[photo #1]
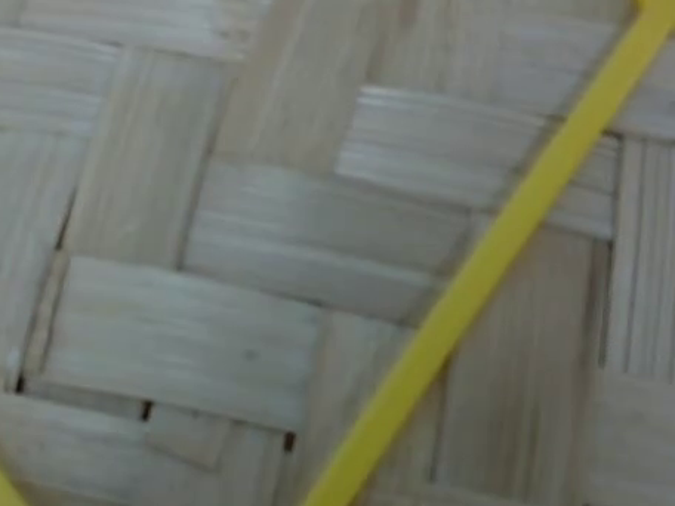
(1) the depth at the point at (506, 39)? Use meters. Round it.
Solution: 0.15 m
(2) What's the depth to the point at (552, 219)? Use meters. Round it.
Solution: 0.13 m
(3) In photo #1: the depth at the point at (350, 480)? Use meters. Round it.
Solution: 0.12 m
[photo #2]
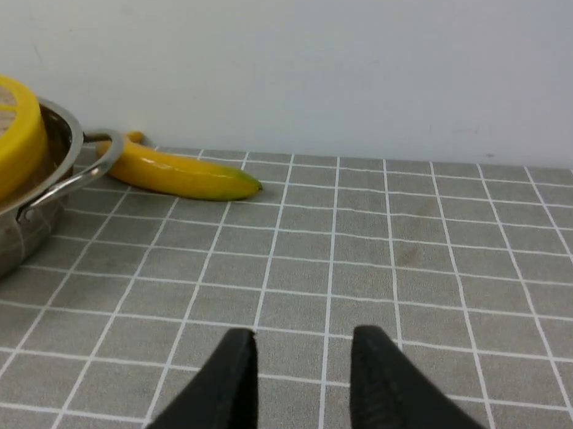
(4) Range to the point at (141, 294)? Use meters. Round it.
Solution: 0.39 m
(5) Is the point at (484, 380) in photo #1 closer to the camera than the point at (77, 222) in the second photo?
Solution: yep
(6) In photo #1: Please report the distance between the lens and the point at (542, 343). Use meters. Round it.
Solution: 0.13 m
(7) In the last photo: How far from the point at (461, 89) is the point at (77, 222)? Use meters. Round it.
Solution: 0.37 m
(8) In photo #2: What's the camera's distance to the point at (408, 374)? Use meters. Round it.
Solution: 0.09 m
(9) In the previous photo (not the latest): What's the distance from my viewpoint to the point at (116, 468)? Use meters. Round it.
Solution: 0.12 m
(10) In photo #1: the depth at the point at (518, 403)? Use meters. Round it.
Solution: 0.13 m
